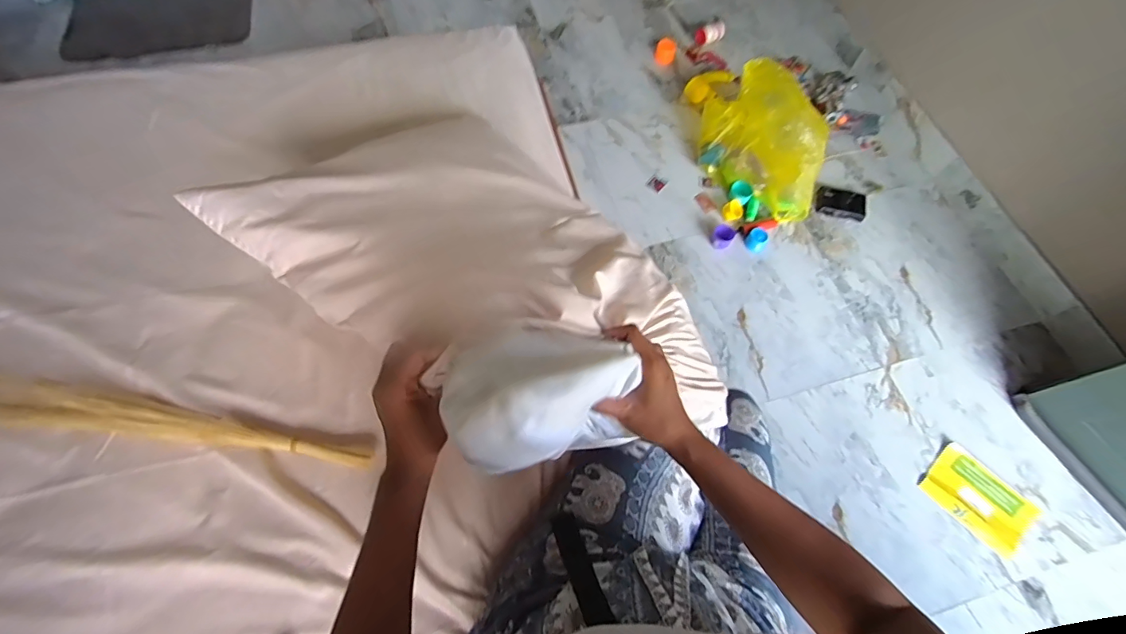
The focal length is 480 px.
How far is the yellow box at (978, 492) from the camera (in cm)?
108.0
